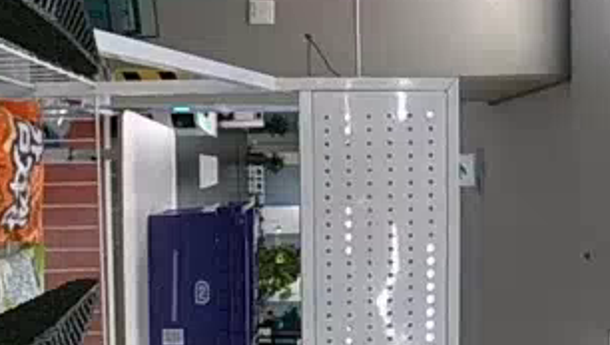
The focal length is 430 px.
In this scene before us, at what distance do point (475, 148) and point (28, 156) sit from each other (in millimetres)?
3193

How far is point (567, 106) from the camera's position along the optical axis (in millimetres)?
2258

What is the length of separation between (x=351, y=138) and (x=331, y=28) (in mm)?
1804

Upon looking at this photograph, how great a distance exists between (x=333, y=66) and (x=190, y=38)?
735 millimetres

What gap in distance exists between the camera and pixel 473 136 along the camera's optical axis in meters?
3.227

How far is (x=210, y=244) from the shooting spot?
1.350 m

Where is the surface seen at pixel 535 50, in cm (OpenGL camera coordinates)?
(112.1, 59.7, -221.3)

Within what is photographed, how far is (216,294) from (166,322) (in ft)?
0.625

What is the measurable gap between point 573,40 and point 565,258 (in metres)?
1.078

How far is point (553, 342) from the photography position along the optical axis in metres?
2.375

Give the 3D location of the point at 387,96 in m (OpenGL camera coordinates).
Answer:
(0.094, 0.088, -0.512)

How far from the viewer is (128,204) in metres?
1.210

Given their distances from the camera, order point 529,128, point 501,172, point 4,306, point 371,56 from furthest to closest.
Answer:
point 501,172 > point 529,128 > point 371,56 > point 4,306

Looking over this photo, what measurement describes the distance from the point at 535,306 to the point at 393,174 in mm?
2460

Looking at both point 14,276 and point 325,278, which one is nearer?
point 14,276

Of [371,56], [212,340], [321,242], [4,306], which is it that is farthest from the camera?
[371,56]

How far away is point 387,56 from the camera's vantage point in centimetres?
217.6

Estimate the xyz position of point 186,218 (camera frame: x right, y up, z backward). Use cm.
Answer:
(-38.1, -14.7, -135.4)

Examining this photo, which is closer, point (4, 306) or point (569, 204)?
point (4, 306)

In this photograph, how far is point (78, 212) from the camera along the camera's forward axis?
145.0 cm

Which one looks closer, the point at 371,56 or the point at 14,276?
the point at 14,276

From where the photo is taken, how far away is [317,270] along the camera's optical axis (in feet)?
1.691

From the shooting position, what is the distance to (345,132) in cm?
50.9
